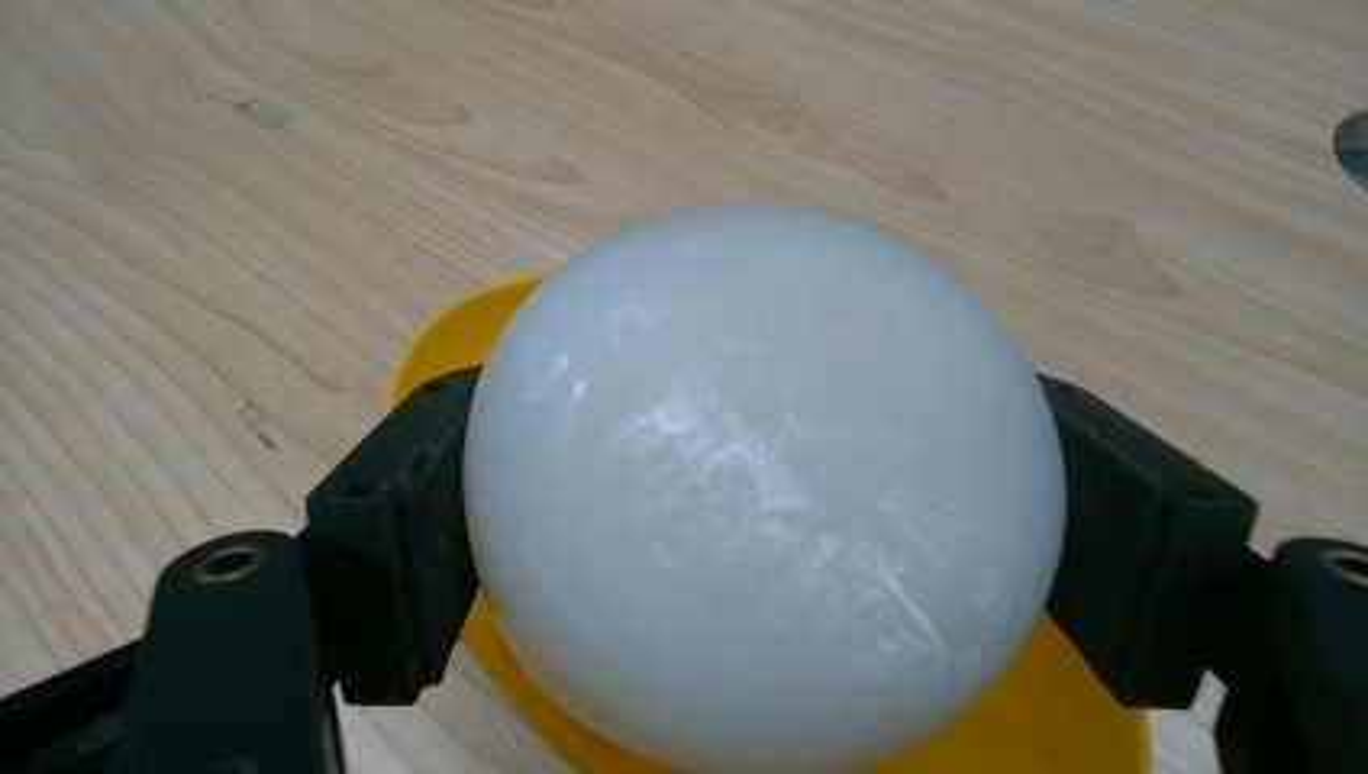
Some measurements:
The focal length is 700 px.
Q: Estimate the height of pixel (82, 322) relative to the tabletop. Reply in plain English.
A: It's 0.0 cm up.
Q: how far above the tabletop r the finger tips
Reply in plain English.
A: The tips are 5.7 cm up.
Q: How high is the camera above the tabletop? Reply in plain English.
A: The camera is at 15.9 cm.
